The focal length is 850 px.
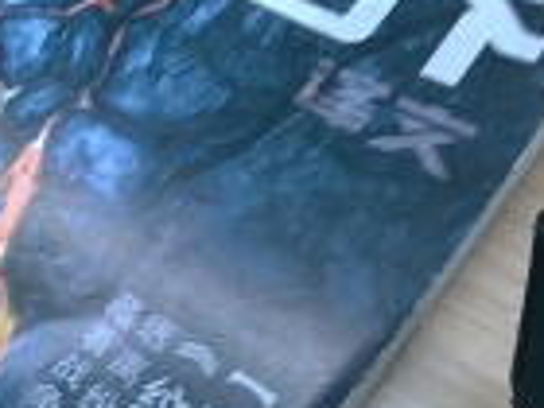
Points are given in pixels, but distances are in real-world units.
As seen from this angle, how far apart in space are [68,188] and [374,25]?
2.31 inches

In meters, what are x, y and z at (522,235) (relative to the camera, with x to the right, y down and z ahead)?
(0.038, 0.005, 0.138)

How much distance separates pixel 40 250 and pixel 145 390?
2.9cm

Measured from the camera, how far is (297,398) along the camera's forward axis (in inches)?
4.56

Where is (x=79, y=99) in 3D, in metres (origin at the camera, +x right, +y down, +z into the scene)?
(-0.034, -0.018, 0.144)

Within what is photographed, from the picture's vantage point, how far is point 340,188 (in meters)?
0.132

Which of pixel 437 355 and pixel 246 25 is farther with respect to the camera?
pixel 246 25

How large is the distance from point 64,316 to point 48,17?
6.1 cm

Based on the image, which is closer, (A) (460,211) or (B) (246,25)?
(A) (460,211)

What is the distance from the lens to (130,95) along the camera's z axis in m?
0.144

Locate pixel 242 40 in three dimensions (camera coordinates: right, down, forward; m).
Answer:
(-0.006, -0.028, 0.148)

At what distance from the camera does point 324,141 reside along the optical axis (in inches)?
5.36

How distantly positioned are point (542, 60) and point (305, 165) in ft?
0.131

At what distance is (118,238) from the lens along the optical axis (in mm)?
130

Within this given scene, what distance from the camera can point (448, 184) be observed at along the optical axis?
13.1cm

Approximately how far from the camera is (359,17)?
0.488 feet

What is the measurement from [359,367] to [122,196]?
45 millimetres

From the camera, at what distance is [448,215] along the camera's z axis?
0.128m

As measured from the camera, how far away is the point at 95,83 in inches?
5.72

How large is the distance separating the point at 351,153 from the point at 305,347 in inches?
1.29
